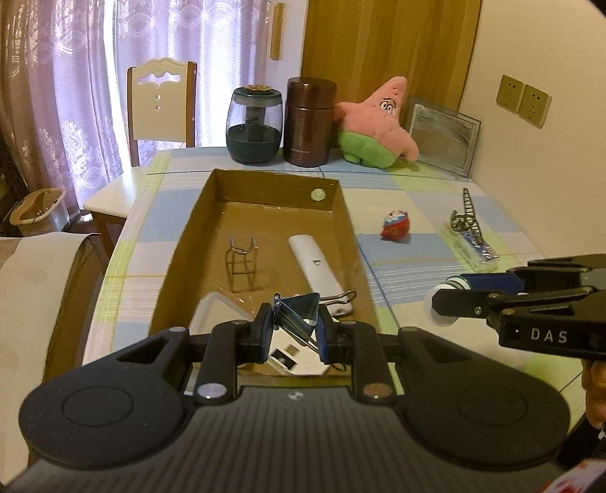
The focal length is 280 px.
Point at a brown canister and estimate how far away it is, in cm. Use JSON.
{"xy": [310, 96], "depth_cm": 53.4}
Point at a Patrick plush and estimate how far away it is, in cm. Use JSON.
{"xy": [373, 139], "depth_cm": 58.8}
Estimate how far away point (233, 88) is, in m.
1.301
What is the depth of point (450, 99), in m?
0.671
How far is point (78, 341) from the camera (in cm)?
63.0
